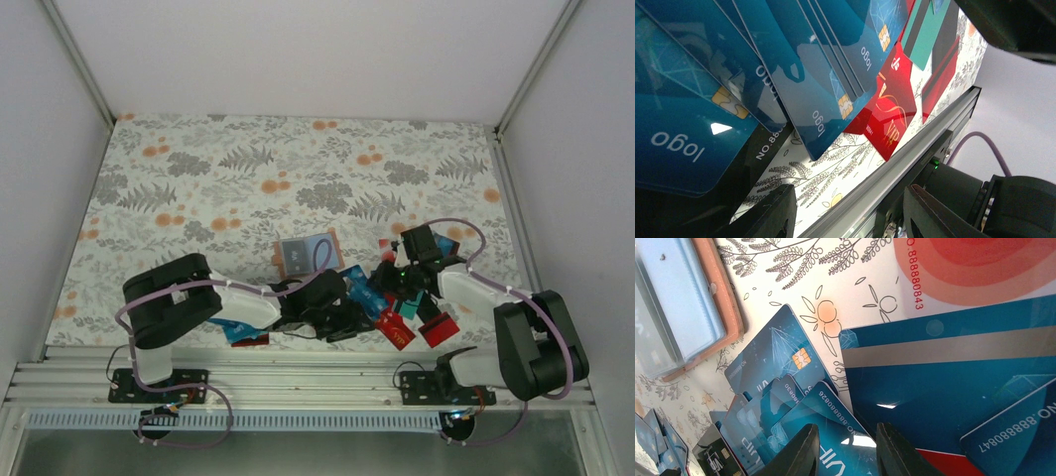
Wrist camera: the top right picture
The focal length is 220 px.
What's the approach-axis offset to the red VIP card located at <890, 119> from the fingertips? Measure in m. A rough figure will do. Approximately 0.07m.
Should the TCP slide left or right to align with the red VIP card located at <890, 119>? Right for the red VIP card located at <890, 119>.
